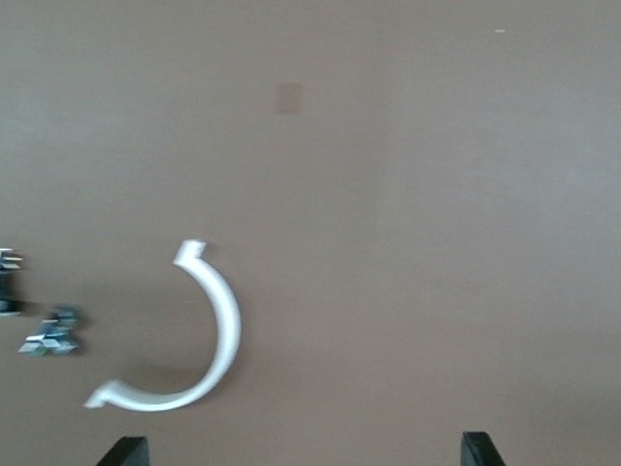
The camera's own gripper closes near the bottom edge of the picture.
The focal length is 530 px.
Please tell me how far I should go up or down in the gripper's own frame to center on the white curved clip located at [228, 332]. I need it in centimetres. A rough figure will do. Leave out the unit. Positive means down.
5
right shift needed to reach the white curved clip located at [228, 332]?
no
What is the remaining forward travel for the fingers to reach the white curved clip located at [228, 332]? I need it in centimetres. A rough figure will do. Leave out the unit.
35
